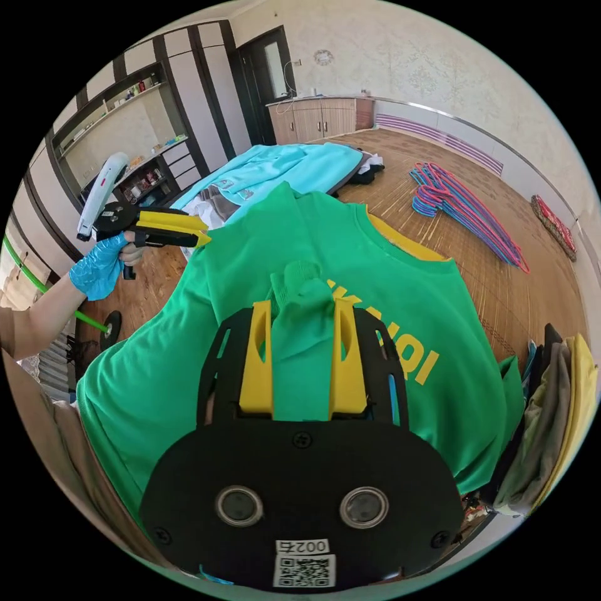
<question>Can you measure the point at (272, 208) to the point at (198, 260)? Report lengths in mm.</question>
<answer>around 177 mm</answer>
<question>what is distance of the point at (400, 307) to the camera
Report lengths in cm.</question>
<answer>around 25 cm</answer>
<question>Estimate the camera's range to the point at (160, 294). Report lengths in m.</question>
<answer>around 1.15 m</answer>
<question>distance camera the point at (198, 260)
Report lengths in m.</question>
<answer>around 0.30 m</answer>
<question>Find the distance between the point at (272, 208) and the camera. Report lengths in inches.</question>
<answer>around 12 in</answer>
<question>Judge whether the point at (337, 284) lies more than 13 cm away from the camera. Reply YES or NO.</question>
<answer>YES</answer>
